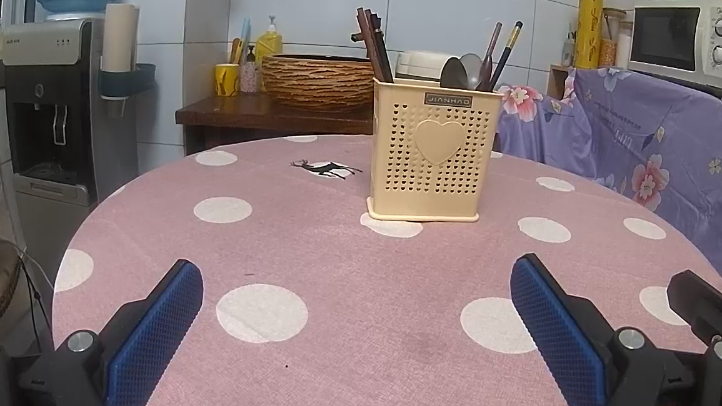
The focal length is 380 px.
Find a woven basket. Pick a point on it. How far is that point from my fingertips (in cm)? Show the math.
Where the fingertips would meet: at (356, 250), depth ≈ 13.1 cm
Woven basket: at (309, 82), depth ≈ 99.7 cm
Forward = object depth − fingertip depth = 99.7 − 13.1 = 86.6 cm
Right of the fingertips ≈ -12.5 cm
Down from the fingertips ≈ -21.5 cm
Total distance = √(forward² + right² + down²) = √(86.6² + (-12.5)² + (-21.5)²) = 90.1 cm
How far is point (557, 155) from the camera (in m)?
0.975
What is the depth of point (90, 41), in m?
0.728
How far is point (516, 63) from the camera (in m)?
1.422
